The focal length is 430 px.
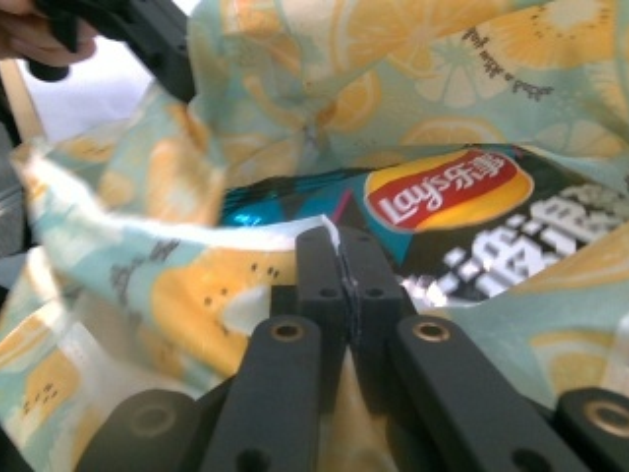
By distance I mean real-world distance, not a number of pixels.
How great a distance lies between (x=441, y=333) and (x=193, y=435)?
41 mm

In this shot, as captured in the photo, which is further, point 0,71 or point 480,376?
point 0,71

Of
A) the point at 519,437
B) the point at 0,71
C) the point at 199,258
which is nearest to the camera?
the point at 519,437

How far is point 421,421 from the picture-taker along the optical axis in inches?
2.52

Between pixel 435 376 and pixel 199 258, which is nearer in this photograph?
pixel 435 376

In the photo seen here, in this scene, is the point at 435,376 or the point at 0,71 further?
the point at 0,71

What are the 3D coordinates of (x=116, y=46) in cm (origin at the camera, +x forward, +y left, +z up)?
(36.1, 17.2, 16.5)

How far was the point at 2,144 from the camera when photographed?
4.584 feet

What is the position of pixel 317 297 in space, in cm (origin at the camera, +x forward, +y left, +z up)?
(7.9, 0.0, -1.1)

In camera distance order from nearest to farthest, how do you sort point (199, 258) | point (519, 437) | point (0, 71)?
1. point (519, 437)
2. point (199, 258)
3. point (0, 71)

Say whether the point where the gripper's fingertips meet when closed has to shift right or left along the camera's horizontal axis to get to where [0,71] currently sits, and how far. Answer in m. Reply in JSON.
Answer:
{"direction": "left", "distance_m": 0.282}

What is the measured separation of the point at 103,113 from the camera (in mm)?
306

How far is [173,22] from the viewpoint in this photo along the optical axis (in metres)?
0.181

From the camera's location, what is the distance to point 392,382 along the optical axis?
0.075 metres

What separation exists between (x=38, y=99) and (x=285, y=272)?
0.324 m

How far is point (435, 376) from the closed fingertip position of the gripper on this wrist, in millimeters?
56

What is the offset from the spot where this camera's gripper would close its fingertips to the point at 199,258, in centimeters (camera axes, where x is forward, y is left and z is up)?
(1.1, 3.7, 0.0)

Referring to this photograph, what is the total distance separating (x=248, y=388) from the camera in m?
0.057

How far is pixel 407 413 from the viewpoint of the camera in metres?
0.068

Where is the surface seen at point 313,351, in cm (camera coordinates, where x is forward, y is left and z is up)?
(6.5, 0.0, -1.7)

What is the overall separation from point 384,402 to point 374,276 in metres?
0.024

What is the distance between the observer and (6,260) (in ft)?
1.235

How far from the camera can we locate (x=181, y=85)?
0.587 feet

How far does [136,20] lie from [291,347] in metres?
0.169

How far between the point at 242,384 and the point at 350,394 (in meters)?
0.029
